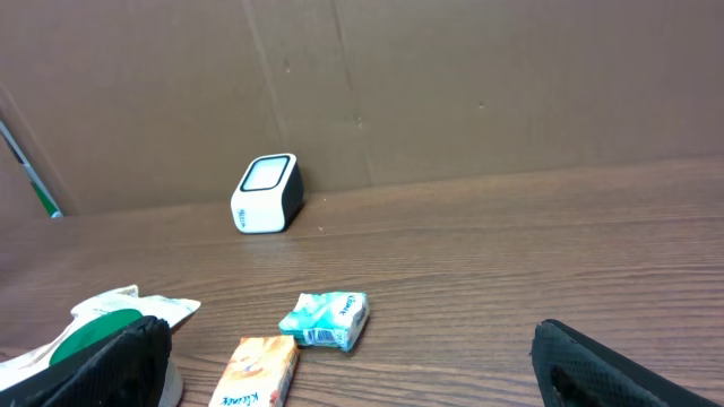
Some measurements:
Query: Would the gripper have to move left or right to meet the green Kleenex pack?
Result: Left!
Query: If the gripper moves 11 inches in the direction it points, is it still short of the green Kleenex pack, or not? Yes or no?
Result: No.
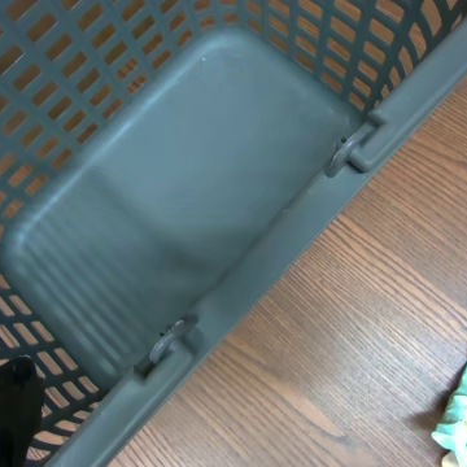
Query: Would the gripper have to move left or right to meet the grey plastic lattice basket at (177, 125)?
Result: Left!
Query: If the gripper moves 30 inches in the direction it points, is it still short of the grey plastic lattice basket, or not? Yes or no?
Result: No.
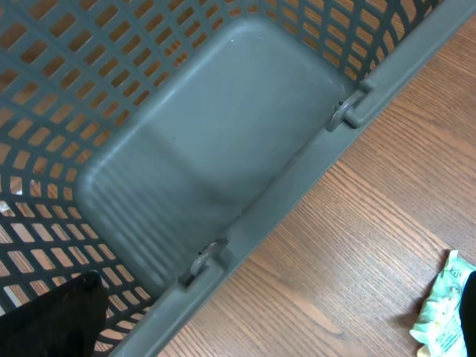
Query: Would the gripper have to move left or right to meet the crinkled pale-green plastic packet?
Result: Right!
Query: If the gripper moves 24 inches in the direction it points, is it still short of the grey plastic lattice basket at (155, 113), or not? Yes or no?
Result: No.
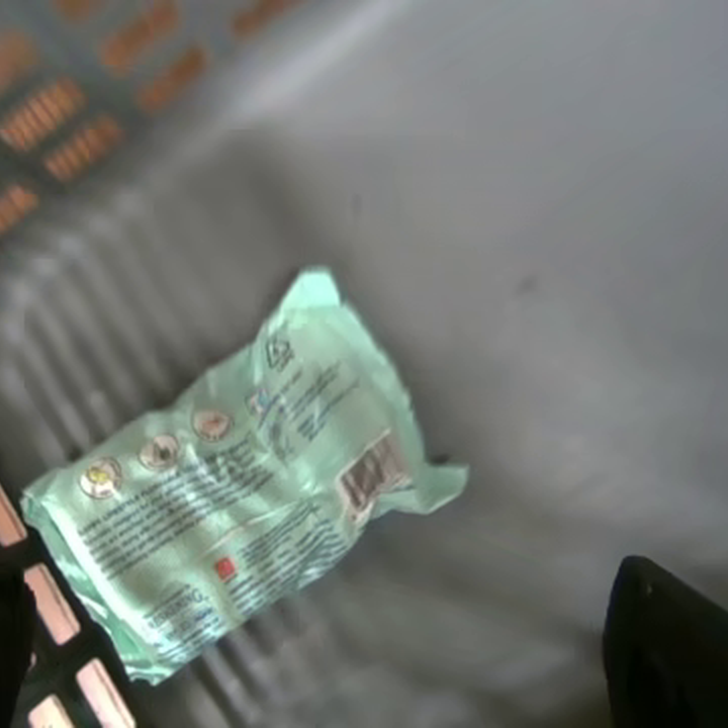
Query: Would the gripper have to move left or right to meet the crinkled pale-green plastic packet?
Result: Left!
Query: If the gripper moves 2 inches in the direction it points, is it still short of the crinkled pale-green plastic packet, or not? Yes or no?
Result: Yes.
